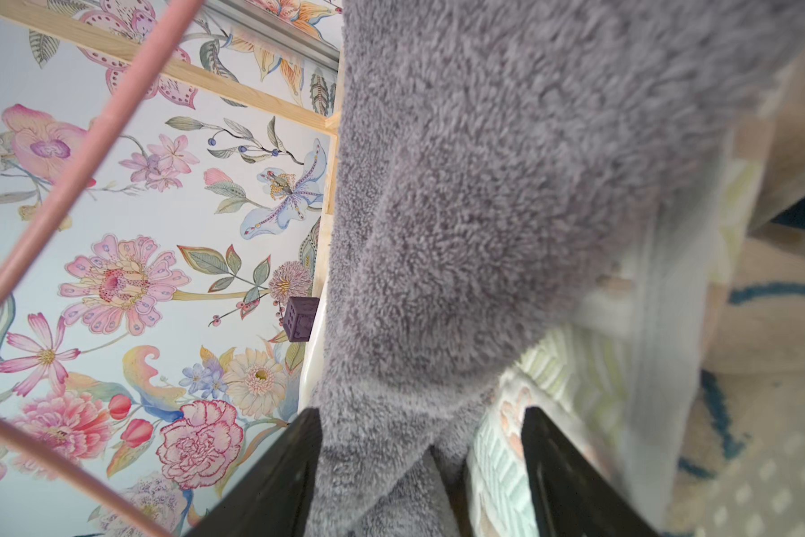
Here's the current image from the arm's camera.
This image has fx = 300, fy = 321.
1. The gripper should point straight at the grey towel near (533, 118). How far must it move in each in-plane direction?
Right 2.2 cm, up 8.4 cm
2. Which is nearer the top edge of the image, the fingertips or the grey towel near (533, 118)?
The grey towel near (533, 118)
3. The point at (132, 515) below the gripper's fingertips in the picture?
Yes
